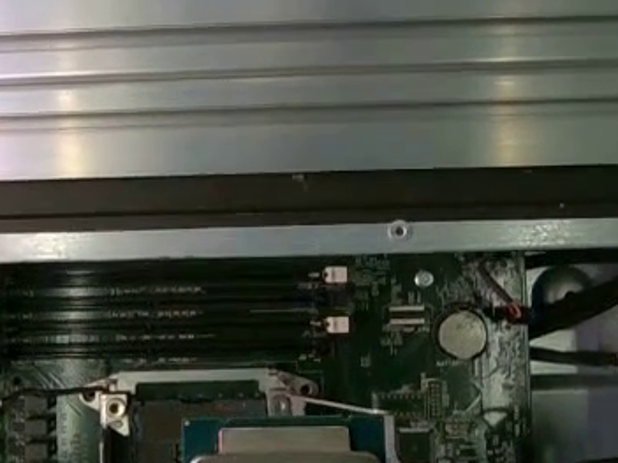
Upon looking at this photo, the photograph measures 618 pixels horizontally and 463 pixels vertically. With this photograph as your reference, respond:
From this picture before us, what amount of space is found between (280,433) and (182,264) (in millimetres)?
155

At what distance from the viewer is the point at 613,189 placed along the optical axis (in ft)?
0.527

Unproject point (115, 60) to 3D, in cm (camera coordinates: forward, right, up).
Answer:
(33.0, -9.4, 8.3)

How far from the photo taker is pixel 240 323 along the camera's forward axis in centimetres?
30.0

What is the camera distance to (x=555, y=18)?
347mm

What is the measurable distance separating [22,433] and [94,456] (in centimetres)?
3.3

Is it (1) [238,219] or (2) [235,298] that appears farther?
(2) [235,298]

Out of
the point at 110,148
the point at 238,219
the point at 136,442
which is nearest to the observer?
the point at 238,219

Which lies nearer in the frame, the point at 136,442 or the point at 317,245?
the point at 317,245

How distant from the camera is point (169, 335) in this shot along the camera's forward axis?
0.298 m

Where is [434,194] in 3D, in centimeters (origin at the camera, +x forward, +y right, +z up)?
(15.8, 2.7, 0.8)

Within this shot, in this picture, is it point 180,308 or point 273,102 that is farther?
point 273,102

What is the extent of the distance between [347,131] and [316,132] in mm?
15

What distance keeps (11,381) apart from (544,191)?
23.6cm

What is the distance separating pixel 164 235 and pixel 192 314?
5.95 inches

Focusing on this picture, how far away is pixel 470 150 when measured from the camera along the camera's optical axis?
0.343 meters

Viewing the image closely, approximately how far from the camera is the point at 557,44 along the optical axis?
0.347 metres

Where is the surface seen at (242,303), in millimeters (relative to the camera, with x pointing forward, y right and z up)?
(300, -29, -31)

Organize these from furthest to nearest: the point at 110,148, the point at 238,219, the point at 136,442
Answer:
the point at 110,148, the point at 136,442, the point at 238,219

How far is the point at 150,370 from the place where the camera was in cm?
29.6

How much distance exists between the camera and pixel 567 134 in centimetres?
34.7

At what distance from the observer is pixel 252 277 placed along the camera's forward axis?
301 mm

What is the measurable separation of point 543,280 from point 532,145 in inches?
2.58
